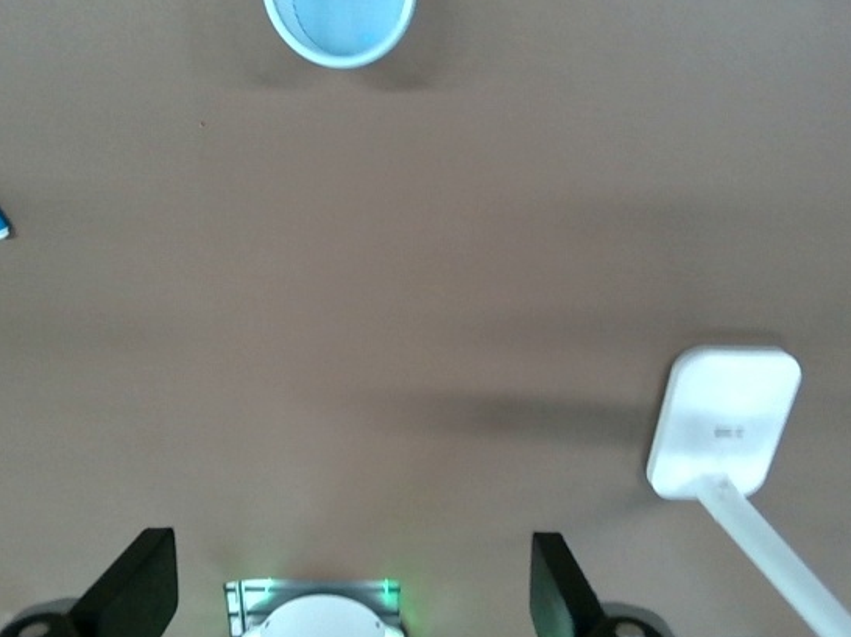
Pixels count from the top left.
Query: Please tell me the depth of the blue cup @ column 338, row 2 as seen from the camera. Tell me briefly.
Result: I'd say 0.434 metres.
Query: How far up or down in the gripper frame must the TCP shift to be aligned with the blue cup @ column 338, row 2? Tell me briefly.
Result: Move 0.261 metres up.
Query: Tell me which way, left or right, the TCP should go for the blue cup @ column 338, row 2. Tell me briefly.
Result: Easy: left.
